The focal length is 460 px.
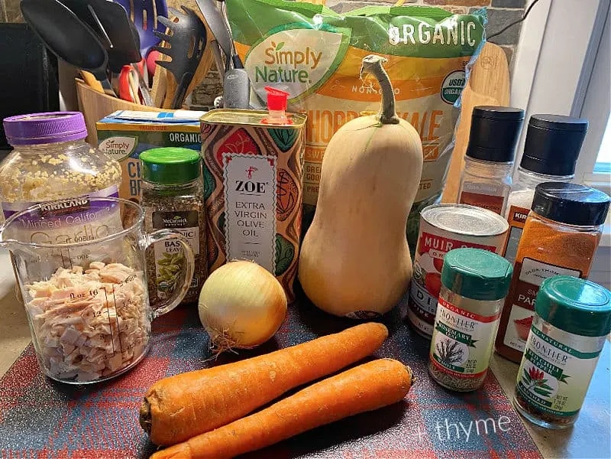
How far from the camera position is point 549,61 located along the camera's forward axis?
40.0 inches

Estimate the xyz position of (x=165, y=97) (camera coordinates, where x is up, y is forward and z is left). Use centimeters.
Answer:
(24, 85, 26)

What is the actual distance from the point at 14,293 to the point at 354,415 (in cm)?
55

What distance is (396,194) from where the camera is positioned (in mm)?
596

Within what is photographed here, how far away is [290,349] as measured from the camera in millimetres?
565

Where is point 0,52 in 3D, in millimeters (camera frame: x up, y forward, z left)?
(307, 795, 530)

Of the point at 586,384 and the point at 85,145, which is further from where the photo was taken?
the point at 85,145

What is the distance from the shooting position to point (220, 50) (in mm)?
813

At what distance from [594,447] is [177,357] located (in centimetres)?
48

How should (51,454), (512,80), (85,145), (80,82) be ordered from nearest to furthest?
1. (51,454)
2. (85,145)
3. (80,82)
4. (512,80)

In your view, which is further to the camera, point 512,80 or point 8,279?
point 512,80

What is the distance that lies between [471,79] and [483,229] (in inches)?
22.8

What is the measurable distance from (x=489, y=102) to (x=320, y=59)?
0.54 meters

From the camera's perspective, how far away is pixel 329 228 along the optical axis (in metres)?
0.63

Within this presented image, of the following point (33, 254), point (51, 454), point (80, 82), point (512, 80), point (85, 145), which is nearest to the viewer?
point (51, 454)

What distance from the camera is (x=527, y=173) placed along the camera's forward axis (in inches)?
25.0

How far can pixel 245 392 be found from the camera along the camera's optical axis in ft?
1.65

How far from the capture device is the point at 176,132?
2.24 feet

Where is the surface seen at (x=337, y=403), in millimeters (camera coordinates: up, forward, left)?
(-189, 497, -34)

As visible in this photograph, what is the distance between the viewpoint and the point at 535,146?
2.01ft

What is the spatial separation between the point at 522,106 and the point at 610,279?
490mm

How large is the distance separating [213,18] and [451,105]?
0.43 meters

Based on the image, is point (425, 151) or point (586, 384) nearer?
point (586, 384)
